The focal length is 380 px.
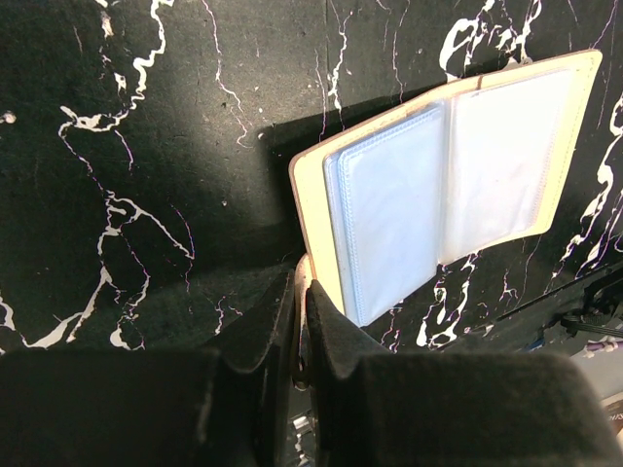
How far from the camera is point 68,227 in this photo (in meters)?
0.128

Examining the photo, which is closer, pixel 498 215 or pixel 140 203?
pixel 140 203

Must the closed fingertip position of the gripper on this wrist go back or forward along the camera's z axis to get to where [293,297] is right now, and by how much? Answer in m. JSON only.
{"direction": "back", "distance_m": 0.020}

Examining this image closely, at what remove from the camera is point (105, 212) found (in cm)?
13.1

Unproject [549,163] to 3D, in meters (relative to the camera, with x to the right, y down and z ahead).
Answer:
(0.127, -0.038, 0.196)

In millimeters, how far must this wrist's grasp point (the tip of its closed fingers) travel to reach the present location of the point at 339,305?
36

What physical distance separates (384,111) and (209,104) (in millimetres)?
73

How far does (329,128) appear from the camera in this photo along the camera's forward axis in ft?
0.497

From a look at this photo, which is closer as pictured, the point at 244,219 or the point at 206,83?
the point at 206,83

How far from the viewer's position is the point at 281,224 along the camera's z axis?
0.541ft

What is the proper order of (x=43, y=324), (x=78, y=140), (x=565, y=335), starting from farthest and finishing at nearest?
1. (x=565, y=335)
2. (x=43, y=324)
3. (x=78, y=140)

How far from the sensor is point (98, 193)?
0.127 m

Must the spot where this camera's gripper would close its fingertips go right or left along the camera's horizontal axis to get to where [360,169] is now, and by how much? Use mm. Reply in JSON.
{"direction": "right", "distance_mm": 24}

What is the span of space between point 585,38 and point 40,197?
249mm

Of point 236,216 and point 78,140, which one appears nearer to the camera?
point 78,140

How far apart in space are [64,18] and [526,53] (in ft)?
0.608

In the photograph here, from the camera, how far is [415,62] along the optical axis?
0.502ft

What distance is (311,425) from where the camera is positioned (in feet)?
0.864

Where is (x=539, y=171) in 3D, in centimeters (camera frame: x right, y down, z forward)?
(12.3, -3.4, 19.8)

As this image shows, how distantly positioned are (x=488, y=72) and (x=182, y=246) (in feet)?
0.508

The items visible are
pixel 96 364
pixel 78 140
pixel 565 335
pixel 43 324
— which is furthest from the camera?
pixel 565 335

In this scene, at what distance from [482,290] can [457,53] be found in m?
0.169

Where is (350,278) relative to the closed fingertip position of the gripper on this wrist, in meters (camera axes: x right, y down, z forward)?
(0.023, 0.000, 0.024)

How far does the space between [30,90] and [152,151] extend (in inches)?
1.41

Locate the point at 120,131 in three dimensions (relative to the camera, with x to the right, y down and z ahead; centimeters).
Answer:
(-5.8, -3.3, 12.0)

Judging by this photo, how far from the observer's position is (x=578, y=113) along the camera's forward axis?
0.595 feet

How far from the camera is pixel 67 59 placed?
0.346 feet
